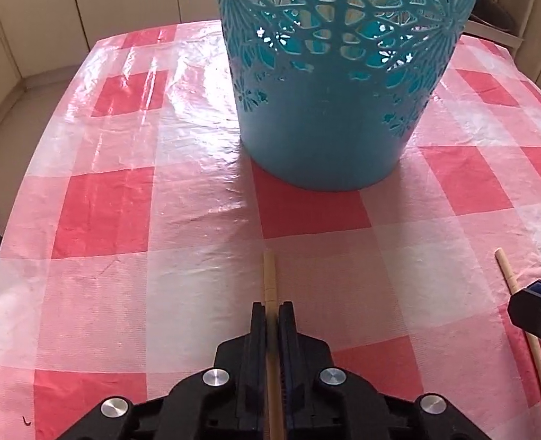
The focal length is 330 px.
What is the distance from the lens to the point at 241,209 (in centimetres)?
16.2

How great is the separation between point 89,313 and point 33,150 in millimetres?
1017

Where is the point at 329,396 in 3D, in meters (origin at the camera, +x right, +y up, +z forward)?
(0.014, -0.042, 0.069)

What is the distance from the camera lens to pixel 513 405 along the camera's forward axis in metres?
0.101

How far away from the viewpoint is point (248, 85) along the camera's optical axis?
0.138 metres

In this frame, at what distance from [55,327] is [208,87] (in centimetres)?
18.9

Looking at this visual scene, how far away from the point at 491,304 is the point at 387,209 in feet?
0.249

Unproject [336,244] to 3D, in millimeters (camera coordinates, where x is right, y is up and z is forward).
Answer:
(31, -11, 152)

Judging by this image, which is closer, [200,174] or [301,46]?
[301,46]

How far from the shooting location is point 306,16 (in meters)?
0.093

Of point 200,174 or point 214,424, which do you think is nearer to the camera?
point 214,424

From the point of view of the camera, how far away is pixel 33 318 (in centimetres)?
11.9

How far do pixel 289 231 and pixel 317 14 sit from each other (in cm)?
9.8

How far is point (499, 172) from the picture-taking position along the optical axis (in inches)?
7.43

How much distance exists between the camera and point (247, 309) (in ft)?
0.433

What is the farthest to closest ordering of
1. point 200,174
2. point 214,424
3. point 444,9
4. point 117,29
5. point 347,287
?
point 117,29, point 200,174, point 347,287, point 444,9, point 214,424

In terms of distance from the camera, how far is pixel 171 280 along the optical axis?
0.453 ft

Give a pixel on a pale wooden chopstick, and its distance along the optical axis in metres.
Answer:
[270,278], 0.140 metres
